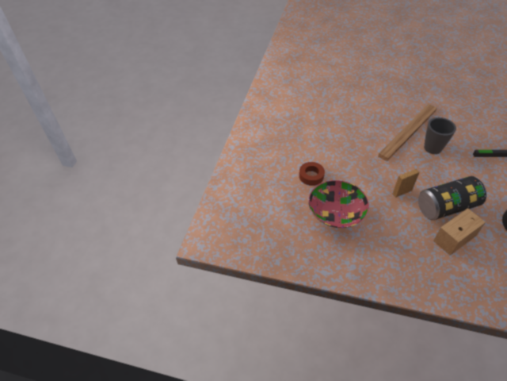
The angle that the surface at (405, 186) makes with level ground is 90°.
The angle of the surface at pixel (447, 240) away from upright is 0°.
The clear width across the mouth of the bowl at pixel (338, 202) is 122 millimeters.
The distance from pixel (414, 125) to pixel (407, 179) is 234 millimeters.
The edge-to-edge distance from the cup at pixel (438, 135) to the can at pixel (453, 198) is 107 millimeters.
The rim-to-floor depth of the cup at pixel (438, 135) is 67 millimeters.
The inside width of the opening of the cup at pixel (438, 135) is 54 millimeters.
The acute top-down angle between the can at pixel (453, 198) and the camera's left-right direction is 19°.
